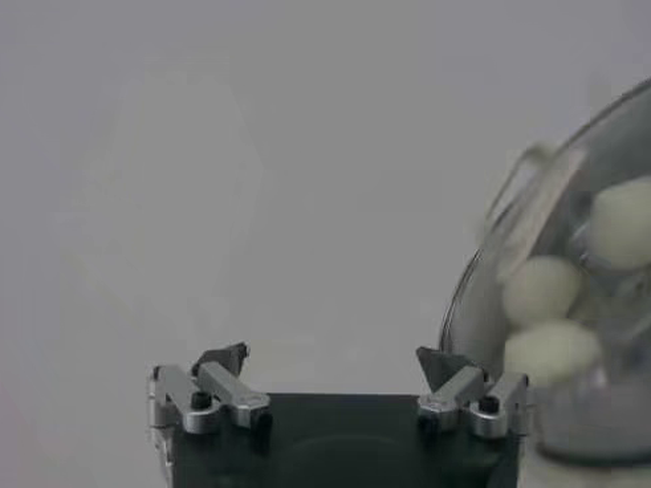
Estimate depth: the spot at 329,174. 54.8 cm
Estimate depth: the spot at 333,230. 54.8 cm
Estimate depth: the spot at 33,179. 54.4 cm
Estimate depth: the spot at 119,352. 54.4 cm
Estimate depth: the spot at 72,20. 55.5 cm
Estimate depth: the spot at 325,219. 54.8 cm
